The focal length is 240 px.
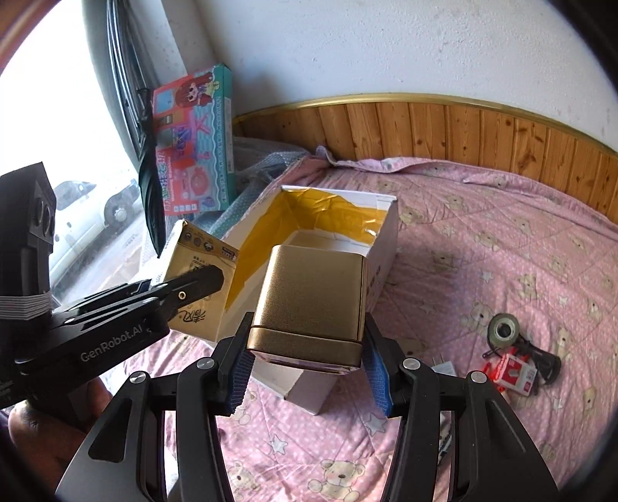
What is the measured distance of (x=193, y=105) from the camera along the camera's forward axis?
22.69 inches

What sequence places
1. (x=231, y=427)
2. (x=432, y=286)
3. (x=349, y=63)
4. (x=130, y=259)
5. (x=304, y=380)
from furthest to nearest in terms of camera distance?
1. (x=130, y=259)
2. (x=349, y=63)
3. (x=432, y=286)
4. (x=231, y=427)
5. (x=304, y=380)

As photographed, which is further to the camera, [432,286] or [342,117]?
[342,117]

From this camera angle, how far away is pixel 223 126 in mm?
602

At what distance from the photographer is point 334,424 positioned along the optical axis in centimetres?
23.9

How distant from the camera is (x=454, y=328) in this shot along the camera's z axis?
28.2cm

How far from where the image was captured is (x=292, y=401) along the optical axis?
0.182 m

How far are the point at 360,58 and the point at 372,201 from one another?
0.425 m

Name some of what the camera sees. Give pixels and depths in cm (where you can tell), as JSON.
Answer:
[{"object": "pink bear-print sheet", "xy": [483, 247], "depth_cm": 35.5}, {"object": "small red-and-white packet", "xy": [512, 373]}, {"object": "gold tin", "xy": [309, 297], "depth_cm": 9.7}]

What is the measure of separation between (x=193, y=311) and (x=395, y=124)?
0.620 m

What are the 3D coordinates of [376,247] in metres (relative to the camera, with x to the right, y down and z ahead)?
(0.085, -0.010, 0.280)

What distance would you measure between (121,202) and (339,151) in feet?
14.350

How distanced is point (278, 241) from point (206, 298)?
32.3 cm

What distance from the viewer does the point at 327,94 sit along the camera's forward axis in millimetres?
568

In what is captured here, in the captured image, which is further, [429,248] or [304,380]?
[429,248]

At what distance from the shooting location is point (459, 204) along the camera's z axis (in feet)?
1.454

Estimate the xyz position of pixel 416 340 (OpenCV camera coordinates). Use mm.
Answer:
(154, 117, 291)

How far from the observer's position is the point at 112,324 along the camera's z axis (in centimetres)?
6.3
